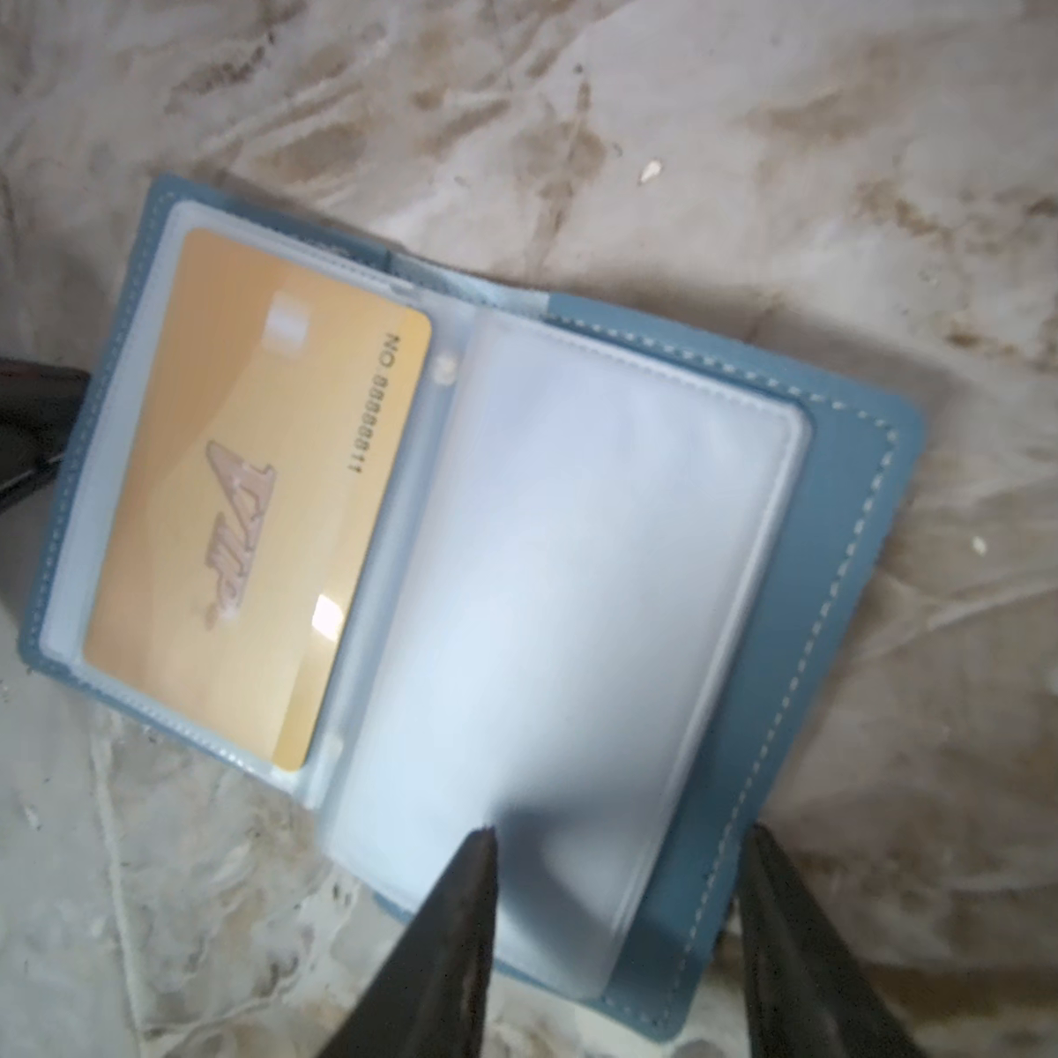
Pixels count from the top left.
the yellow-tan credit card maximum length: 0.085 m.
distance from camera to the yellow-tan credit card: 0.109 m.
